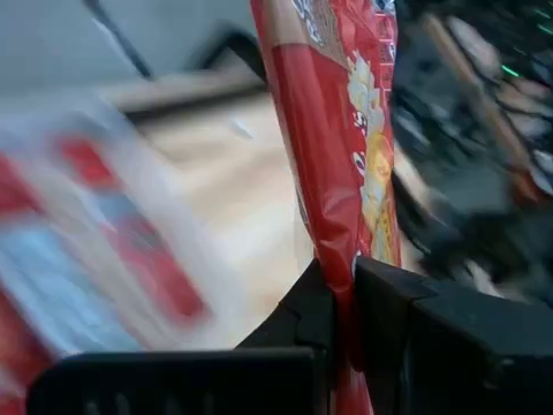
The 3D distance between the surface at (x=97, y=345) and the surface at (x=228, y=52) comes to 15.9in.
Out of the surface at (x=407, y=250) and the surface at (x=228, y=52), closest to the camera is the surface at (x=228, y=52).
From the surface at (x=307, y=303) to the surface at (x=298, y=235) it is 14.7in.
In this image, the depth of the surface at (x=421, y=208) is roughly 25.4in.
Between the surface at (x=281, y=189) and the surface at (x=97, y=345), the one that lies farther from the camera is the surface at (x=281, y=189).
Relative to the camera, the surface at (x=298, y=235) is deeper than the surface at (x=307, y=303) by 14.6in.
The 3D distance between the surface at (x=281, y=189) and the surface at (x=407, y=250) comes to 10.6in.
